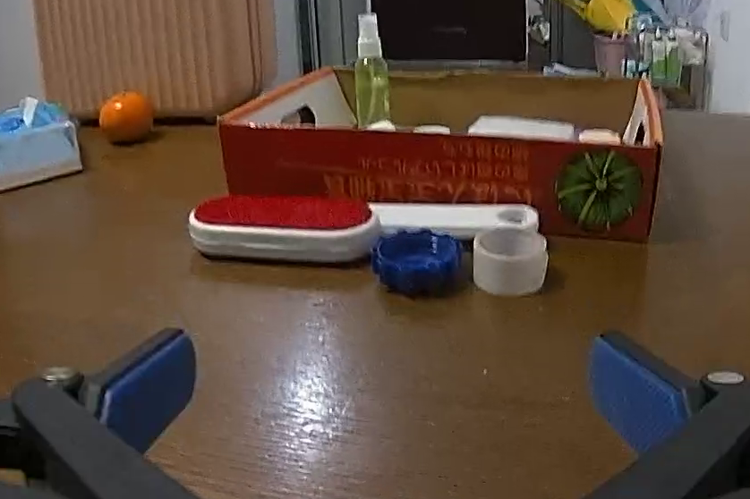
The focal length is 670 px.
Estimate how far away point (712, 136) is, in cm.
66.9
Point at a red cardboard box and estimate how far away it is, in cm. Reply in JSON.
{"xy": [295, 139], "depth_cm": 48.8}
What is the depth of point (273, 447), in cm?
26.9
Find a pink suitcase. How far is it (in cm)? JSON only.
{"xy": [161, 5], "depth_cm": 73.4}
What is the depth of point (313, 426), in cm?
28.2
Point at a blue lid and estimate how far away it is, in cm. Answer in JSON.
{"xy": [410, 260], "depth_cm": 39.9}
